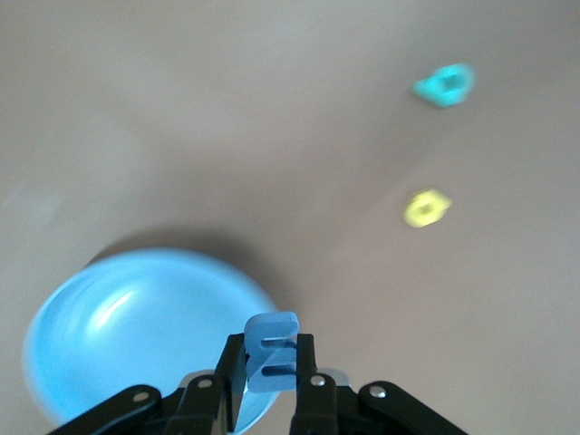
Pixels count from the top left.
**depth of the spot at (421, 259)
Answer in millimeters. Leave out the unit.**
299

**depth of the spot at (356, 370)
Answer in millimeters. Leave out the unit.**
330

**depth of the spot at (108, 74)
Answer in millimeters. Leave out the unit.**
231

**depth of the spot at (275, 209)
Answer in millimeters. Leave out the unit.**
272

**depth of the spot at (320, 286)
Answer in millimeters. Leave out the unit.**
298

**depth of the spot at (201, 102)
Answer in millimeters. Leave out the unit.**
243

